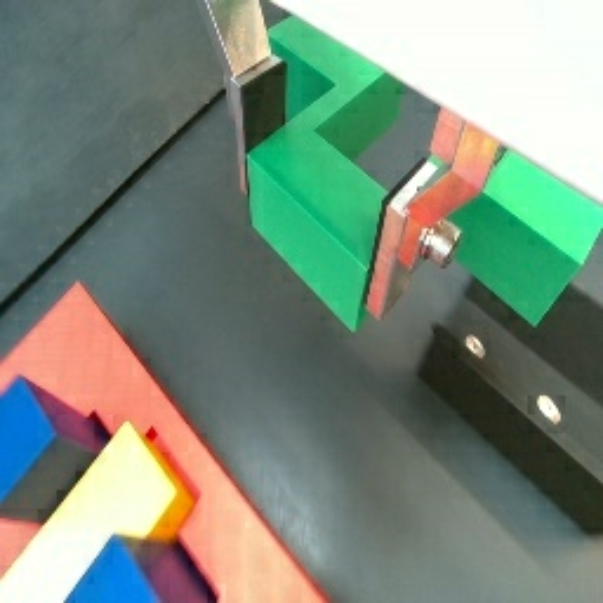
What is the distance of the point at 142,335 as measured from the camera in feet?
0.92

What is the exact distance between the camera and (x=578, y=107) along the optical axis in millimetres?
53

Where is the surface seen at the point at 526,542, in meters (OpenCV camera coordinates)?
(0.135, 0.104, 0.212)

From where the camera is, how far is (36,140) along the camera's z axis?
29.3cm

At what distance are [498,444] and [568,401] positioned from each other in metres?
0.05

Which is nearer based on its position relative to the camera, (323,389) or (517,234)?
(517,234)

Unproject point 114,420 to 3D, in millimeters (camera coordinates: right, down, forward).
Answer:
(-99, 48, 201)

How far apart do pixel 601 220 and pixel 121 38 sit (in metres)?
0.35

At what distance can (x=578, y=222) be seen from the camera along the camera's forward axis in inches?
5.82

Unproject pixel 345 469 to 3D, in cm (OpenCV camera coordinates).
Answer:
(3.2, 7.9, 23.5)

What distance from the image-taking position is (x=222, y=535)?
6.94 inches

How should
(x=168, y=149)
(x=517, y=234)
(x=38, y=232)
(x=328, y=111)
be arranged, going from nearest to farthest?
(x=517, y=234) → (x=328, y=111) → (x=38, y=232) → (x=168, y=149)

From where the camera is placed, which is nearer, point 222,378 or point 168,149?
point 222,378

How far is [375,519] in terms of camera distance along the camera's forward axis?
0.22 meters

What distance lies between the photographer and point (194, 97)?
355 mm

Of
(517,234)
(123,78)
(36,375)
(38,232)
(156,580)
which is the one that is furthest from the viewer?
(123,78)

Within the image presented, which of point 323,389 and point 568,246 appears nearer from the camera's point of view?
point 568,246

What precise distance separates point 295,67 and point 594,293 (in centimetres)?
24.6

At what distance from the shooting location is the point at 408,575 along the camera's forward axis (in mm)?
211

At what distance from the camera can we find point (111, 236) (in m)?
0.32

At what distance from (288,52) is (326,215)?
3.98 inches

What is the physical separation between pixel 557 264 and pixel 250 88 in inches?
5.25

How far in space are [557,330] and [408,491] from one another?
0.12 m
